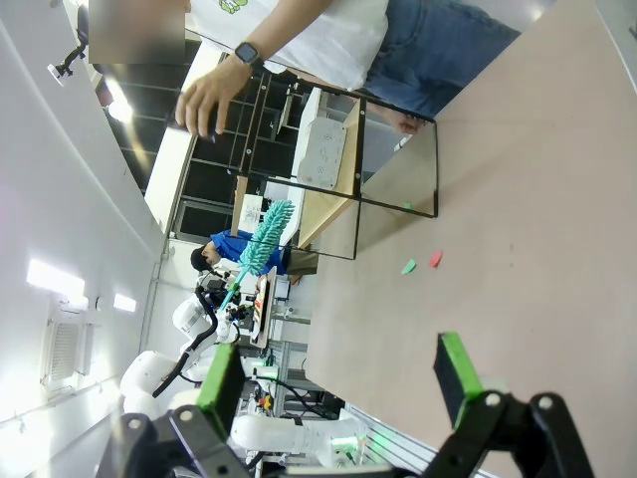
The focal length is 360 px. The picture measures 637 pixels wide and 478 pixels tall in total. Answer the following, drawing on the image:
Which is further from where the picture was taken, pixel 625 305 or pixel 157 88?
pixel 157 88

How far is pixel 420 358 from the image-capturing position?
56.6 centimetres

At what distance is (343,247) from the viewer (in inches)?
42.58

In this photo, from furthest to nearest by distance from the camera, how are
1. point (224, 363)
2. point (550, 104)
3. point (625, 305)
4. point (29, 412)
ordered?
point (29, 412) → point (550, 104) → point (625, 305) → point (224, 363)

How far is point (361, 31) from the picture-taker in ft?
1.99

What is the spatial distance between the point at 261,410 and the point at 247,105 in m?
4.50

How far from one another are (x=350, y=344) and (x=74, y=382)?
312.8 cm

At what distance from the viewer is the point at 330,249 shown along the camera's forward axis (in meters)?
1.22

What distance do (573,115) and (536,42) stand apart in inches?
5.77

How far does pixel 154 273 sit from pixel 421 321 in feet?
17.15

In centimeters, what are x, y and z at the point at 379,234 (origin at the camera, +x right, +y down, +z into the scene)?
(14.3, -2.9, 83.6)

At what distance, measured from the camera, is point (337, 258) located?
44.24 inches

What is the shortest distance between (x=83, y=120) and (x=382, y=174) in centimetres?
245.2

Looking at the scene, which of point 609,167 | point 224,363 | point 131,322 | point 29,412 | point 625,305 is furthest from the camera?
point 131,322

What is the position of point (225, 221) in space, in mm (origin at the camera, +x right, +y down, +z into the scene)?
(-1482, -398, 5517)

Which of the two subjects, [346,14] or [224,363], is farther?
[346,14]

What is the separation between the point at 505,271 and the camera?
414mm

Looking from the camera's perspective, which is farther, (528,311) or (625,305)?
(528,311)

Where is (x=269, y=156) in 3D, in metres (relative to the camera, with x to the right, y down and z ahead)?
(-0.582, -1.046, 4.052)

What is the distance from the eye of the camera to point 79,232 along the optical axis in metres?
2.60

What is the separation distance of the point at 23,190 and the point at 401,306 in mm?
2298

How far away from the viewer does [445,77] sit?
27.27 inches

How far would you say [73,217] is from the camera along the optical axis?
245.1 cm
